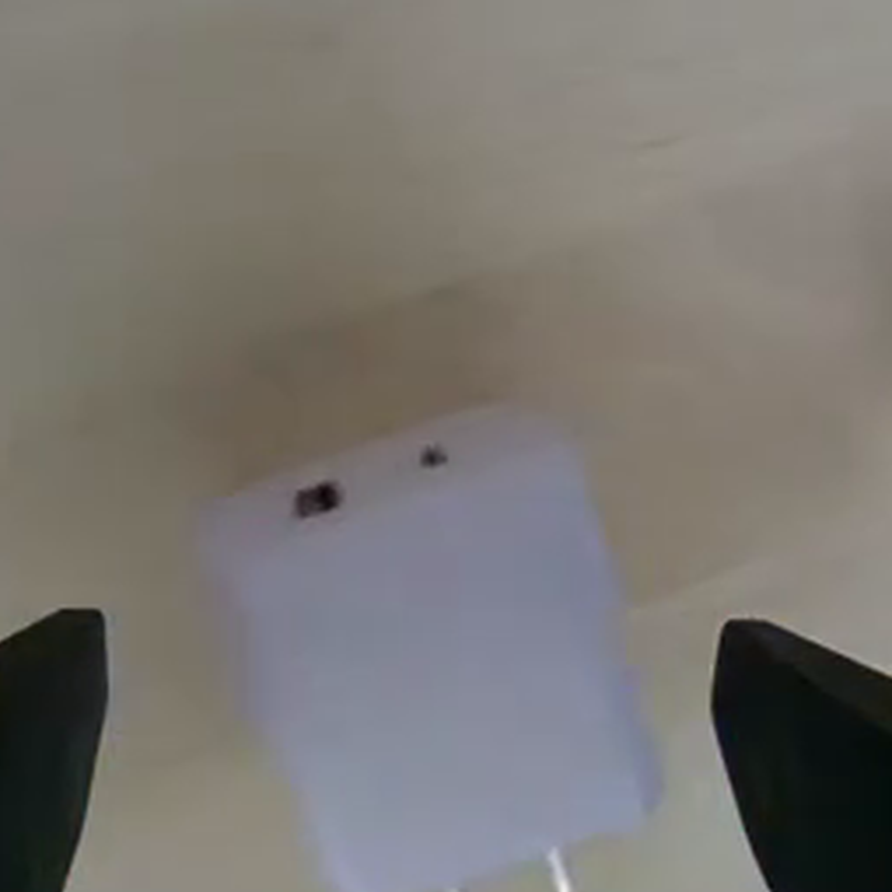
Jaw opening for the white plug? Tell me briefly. Around 4.0 cm, I'd say.
